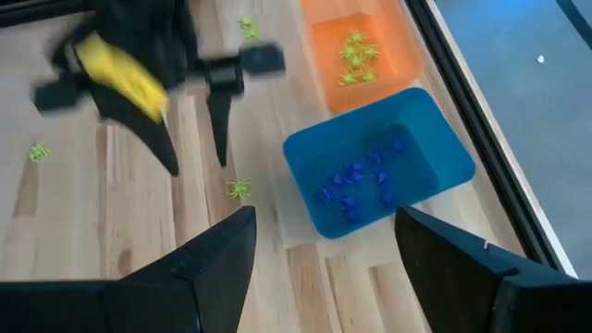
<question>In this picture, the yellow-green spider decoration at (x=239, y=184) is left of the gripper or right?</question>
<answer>left</answer>
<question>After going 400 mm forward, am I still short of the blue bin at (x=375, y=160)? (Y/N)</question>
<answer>N</answer>
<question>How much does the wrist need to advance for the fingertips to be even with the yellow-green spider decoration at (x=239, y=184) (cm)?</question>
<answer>26.5</answer>
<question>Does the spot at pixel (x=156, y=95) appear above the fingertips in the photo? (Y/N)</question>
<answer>Y</answer>
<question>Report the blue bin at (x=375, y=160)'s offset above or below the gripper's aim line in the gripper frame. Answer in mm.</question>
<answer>75 down</answer>
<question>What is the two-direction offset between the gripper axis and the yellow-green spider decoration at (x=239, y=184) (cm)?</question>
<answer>9.4 to the left; 10.6 down</answer>
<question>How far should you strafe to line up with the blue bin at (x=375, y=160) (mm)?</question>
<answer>84 to the right</answer>
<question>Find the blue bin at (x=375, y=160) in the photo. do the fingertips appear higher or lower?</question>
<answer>lower</answer>
